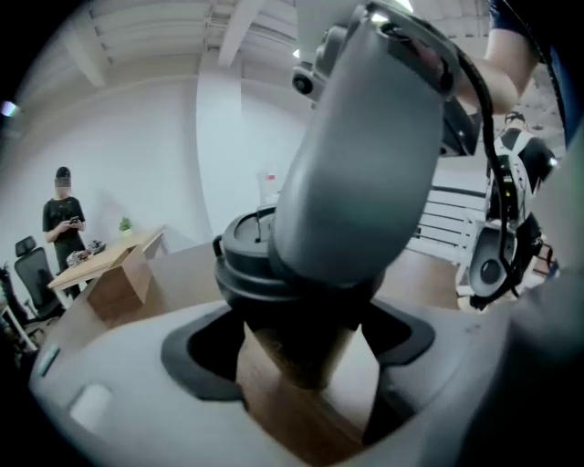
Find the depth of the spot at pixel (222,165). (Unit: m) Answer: 1.33 m.
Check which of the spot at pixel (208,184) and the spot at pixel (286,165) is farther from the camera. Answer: The spot at pixel (286,165).
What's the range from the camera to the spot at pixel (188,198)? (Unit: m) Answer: 1.37 m.
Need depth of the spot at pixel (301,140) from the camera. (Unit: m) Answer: 2.02 m.
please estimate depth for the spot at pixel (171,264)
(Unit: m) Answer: 0.40 m.
